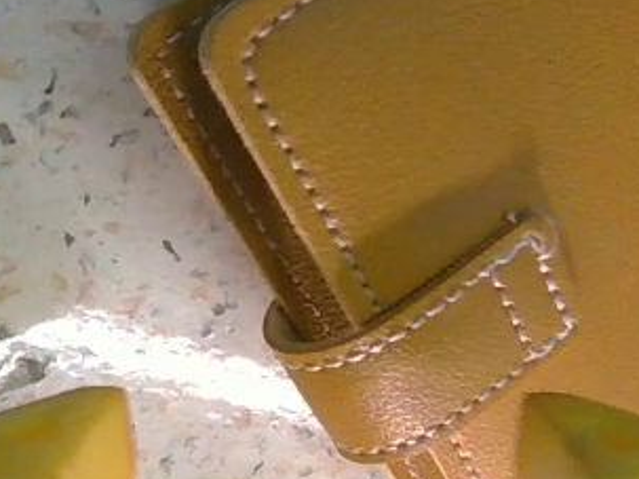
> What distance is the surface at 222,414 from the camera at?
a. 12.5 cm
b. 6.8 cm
a
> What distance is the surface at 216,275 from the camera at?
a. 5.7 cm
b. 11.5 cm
b
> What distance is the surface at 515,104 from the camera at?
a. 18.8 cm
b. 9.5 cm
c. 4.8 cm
b
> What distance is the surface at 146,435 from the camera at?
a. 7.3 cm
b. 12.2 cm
b
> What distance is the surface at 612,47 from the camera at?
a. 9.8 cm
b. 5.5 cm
a
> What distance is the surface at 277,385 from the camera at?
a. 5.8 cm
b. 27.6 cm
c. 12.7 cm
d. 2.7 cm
c
